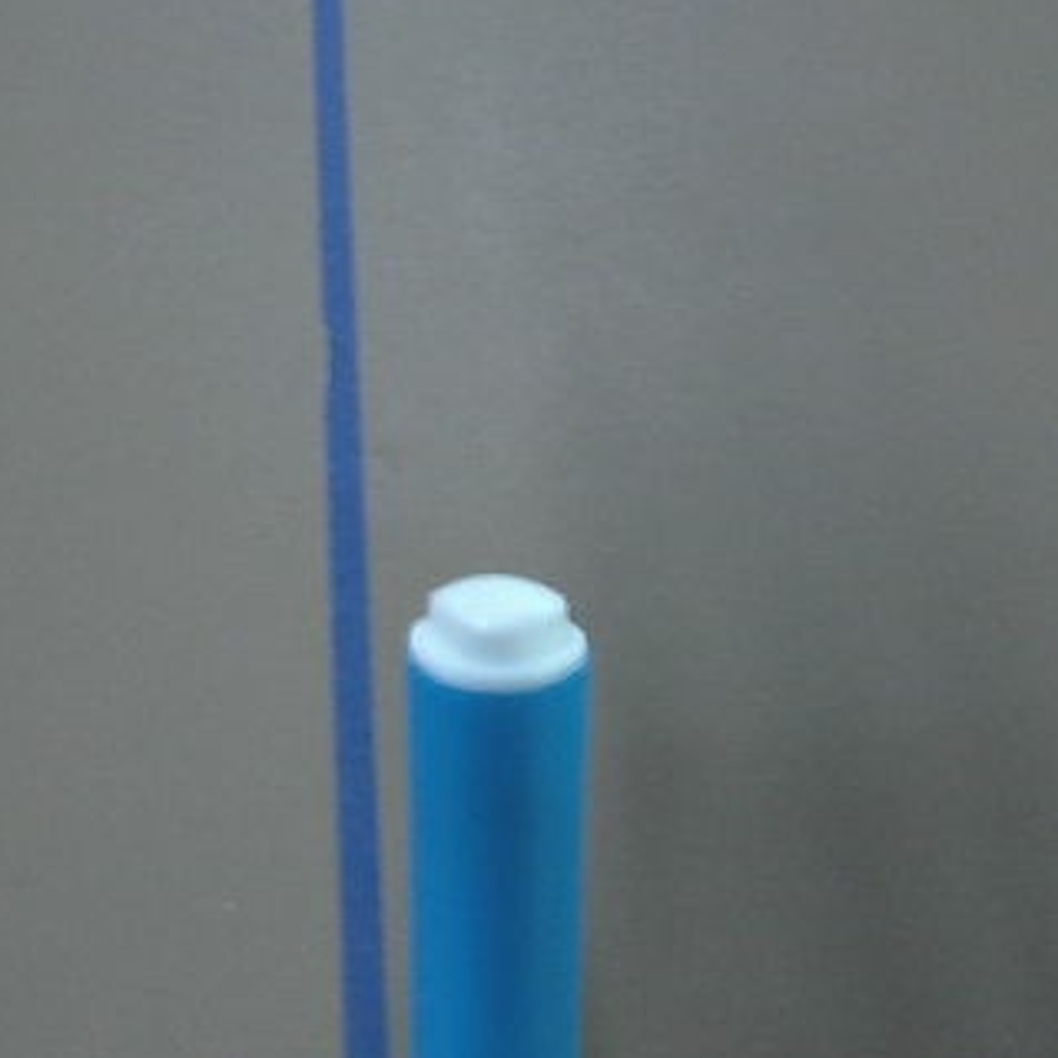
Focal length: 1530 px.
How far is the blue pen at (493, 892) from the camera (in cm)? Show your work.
True size ≈ 1.8 cm
Edge pixels: (416, 892), (582, 892)
Size in the image = 582 − 416 = 166 px
Distance = focal length × true size ÷ size in the image = 1530 × 1.8 ÷ 166 = 16.6 cm
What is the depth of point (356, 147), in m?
0.466
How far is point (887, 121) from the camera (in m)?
0.427
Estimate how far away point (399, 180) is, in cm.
45.6
